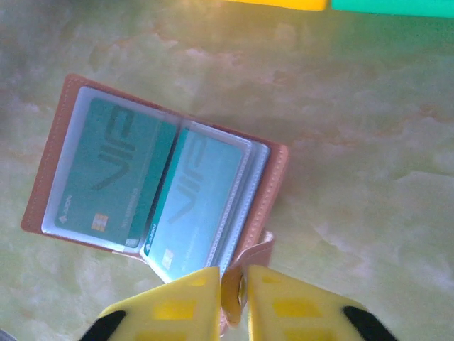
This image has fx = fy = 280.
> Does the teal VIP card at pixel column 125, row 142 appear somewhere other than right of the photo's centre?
yes
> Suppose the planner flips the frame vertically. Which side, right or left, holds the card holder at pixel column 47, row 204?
left
